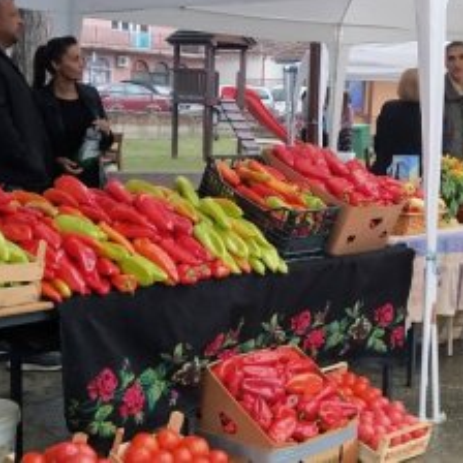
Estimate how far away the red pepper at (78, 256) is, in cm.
324.2
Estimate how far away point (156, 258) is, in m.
3.400
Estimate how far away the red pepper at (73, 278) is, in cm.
317.4
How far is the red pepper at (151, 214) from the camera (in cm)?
362.1
